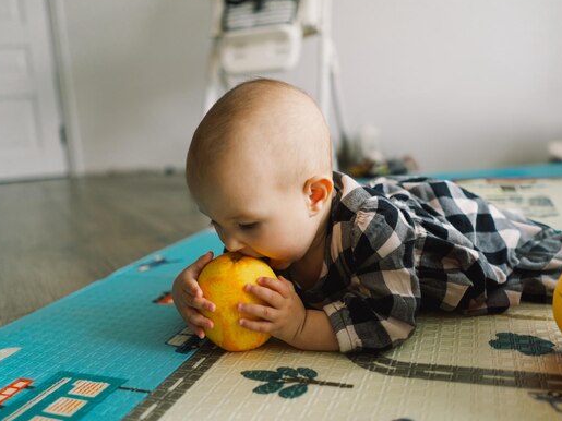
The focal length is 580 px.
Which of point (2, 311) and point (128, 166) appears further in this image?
point (128, 166)

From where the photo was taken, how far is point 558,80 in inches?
79.8

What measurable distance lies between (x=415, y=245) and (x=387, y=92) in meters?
1.64

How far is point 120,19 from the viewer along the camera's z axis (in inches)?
101

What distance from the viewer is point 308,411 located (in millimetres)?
499

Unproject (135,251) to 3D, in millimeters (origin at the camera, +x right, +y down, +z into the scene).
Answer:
(-310, 87, 1217)

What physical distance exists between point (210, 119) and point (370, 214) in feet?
0.66

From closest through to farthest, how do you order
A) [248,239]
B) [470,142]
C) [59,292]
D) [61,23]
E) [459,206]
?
[248,239] → [459,206] → [59,292] → [470,142] → [61,23]

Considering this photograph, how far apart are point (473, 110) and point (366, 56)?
0.45 meters

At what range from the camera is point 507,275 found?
750 millimetres

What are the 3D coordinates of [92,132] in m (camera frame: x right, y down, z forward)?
(-0.90, -0.37, 2.70)

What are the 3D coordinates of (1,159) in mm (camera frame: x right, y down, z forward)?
(-1283, -233, 2600)

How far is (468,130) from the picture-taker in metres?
2.14

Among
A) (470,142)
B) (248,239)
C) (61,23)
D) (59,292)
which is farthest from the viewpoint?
(61,23)

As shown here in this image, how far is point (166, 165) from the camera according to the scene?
2.66 meters

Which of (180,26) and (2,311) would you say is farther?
(180,26)

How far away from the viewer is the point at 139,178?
250 cm

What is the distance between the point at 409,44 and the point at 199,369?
184cm

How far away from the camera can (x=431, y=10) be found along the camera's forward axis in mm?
2109

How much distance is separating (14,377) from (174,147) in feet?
6.84

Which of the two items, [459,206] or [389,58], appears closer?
[459,206]

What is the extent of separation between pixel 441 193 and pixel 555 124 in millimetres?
1510

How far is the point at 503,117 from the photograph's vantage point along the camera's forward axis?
2.10m
